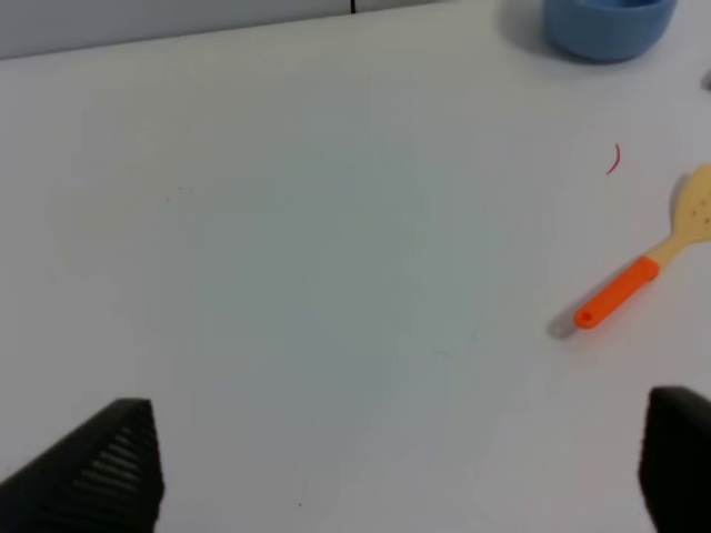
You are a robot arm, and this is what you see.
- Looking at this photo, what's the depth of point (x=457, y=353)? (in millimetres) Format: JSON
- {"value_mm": 383}
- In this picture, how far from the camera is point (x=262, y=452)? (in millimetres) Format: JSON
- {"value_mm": 353}
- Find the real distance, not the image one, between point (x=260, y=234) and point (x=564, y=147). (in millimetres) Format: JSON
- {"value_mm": 227}
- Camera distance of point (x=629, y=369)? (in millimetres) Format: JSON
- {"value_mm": 367}
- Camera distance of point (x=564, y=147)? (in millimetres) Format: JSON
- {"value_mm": 489}
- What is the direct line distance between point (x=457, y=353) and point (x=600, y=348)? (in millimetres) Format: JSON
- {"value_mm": 79}
